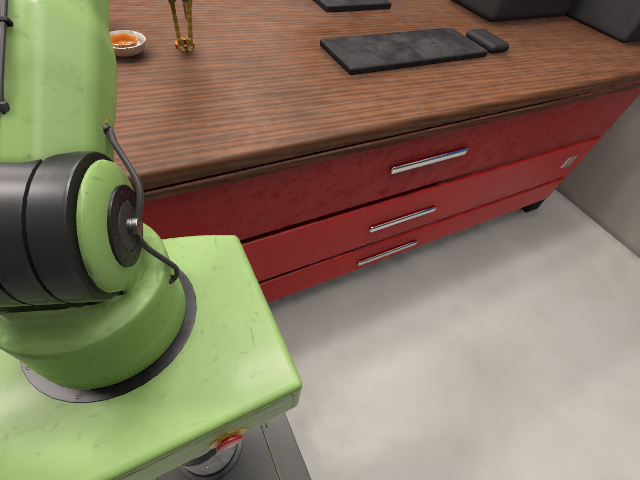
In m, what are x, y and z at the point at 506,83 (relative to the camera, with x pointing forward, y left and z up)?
(1.162, -0.638, 0.535)

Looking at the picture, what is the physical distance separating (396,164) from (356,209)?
220mm

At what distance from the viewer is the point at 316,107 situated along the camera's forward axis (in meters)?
0.935

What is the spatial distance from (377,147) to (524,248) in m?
1.527

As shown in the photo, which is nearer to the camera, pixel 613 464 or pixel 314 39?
pixel 314 39

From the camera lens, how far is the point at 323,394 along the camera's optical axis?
4.571 feet

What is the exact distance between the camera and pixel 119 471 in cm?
34.3

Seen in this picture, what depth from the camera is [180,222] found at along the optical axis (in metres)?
0.888

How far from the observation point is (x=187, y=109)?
862mm

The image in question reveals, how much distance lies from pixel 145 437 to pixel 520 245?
218.3 centimetres

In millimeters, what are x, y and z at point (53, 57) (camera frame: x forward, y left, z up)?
(277, 218, 149)

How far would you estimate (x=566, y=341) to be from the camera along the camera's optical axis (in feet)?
5.479

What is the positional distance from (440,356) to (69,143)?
5.246 ft

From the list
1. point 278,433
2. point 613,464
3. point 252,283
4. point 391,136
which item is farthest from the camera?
point 613,464

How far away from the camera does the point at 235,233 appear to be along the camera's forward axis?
3.346 feet

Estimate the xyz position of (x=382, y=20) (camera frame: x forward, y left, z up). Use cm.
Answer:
(139.9, -25.8, 90.4)

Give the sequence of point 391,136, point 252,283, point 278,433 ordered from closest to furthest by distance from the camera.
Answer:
point 252,283 < point 391,136 < point 278,433

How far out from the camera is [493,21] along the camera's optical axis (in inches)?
59.75

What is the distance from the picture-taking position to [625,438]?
141.8 centimetres

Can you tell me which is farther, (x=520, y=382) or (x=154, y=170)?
(x=520, y=382)

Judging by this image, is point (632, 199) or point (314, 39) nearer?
point (314, 39)

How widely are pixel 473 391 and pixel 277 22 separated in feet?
5.555

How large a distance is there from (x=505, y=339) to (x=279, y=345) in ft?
5.139
